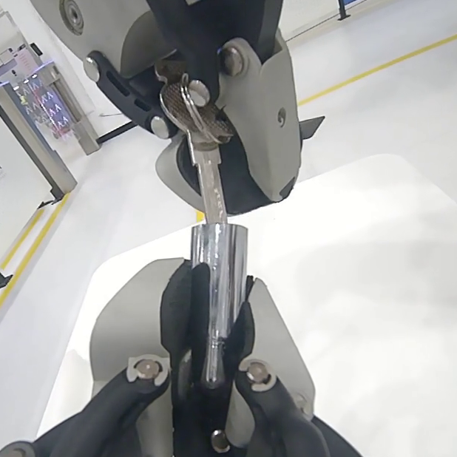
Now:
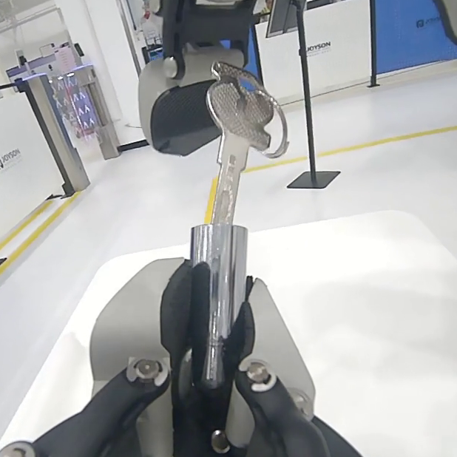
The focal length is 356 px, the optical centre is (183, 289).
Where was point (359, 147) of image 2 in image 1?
[340, 86]
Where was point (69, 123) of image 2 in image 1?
[43, 126]
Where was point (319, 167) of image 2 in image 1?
[302, 116]
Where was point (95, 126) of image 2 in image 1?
[70, 124]
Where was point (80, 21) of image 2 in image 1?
[31, 20]
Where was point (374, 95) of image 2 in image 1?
[347, 27]
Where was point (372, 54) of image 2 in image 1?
out of view
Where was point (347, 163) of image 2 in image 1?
[331, 106]
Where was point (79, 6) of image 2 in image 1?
[26, 4]
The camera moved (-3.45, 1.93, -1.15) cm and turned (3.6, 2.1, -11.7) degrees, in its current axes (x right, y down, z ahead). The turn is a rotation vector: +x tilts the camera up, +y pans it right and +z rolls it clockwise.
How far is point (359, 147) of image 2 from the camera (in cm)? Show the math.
In image 1: (340, 86)
Lens distortion: too large to triangulate
Estimated depth ≈ 278.0 cm
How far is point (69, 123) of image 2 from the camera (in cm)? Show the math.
In image 1: (43, 126)
Lens distortion: small
Corrected for the turn = (43, 126) rotated by (-3.6, -2.1, 11.7) degrees = (65, 125)
Parallax in x = 65 - 69 = -4 px, too small to triangulate
Estimated depth ≈ 461.2 cm
